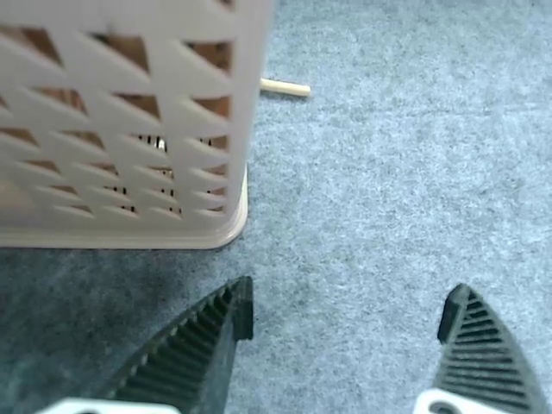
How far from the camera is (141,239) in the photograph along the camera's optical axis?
0.548 feet

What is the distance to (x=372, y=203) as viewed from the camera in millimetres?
198

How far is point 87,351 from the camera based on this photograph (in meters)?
0.152

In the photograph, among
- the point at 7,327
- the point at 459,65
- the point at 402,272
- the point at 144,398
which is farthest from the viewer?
the point at 459,65

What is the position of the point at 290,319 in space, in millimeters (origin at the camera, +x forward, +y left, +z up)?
(169, -3, -49)

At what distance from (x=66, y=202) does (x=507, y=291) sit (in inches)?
7.79

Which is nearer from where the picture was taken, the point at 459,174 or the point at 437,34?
the point at 459,174

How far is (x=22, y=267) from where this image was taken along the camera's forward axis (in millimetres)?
160

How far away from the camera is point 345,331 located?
0.171 m

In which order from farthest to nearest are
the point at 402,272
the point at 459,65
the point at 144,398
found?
the point at 459,65
the point at 402,272
the point at 144,398

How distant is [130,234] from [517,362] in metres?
0.142

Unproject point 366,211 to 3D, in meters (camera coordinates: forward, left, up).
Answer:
(0.196, -0.042, -0.002)

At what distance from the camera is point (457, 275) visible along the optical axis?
0.190 m

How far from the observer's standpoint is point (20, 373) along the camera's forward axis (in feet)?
0.477

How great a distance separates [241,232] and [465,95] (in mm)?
163

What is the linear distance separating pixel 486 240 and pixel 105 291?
18.3 cm

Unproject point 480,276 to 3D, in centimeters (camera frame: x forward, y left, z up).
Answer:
(19.2, -9.7, -3.4)

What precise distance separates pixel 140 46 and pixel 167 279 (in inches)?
4.49

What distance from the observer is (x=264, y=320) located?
0.549 ft

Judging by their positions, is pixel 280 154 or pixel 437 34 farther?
pixel 437 34

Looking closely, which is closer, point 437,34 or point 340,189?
point 340,189

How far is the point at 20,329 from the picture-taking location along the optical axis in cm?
15.1

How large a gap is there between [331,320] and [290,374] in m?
0.029
